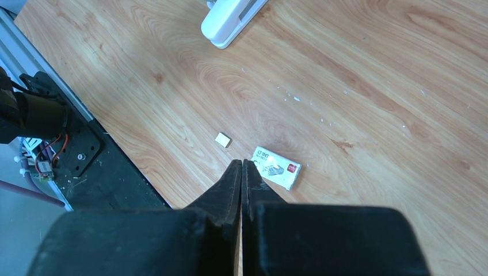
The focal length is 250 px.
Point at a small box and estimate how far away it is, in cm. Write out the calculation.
Position in the image: (278, 169)
Endpoints: (252, 156), (296, 178)
Apparent size = √((296 - 252)² + (178 - 156)²) = 49 px
Physical size ≈ 5.3 cm
Distance = focal length · physical size / apparent size = 250 · 5.3 / 49 = 27.0 cm
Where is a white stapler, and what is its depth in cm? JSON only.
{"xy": [231, 14], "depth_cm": 28.6}
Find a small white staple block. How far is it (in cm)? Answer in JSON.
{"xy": [222, 139], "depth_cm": 31.2}
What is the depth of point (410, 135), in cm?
25.4
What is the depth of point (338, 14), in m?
0.289
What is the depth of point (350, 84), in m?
0.277
